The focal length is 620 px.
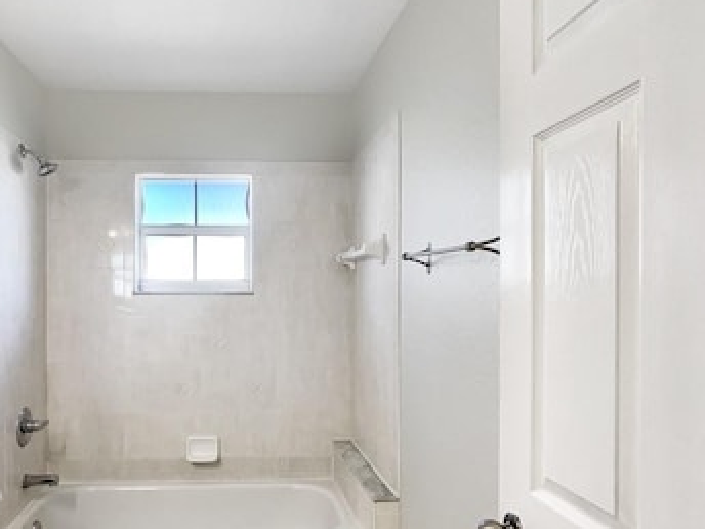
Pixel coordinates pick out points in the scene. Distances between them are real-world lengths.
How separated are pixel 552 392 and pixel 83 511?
271 centimetres

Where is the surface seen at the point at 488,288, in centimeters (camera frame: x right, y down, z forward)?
(33, 7, 164)

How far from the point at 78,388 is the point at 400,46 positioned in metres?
2.24

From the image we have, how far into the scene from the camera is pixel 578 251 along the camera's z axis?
95 centimetres

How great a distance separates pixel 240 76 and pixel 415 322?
1611 millimetres

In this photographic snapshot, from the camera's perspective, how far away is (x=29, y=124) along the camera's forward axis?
9.46 feet

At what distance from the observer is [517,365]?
1.11 m

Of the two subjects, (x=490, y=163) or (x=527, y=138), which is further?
(x=490, y=163)

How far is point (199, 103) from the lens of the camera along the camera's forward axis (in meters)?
3.34

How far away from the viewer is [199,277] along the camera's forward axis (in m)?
3.33

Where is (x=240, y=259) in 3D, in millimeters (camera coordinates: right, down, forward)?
(-629, -19, 3385)

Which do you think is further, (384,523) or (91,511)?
(91,511)

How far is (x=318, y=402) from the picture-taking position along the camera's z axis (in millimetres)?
3295

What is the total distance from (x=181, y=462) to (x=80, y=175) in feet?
5.29

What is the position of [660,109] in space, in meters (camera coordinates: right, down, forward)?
(0.34, -0.17, 0.78)

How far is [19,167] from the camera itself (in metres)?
2.67

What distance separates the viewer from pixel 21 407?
259 cm

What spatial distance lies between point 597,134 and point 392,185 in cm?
167

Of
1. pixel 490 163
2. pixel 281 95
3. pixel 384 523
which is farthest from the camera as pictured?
pixel 281 95

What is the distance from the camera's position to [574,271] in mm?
954

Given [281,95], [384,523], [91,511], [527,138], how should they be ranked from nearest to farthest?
1. [527,138]
2. [384,523]
3. [91,511]
4. [281,95]

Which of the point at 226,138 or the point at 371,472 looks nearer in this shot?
the point at 371,472

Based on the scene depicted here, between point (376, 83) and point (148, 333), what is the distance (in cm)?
167
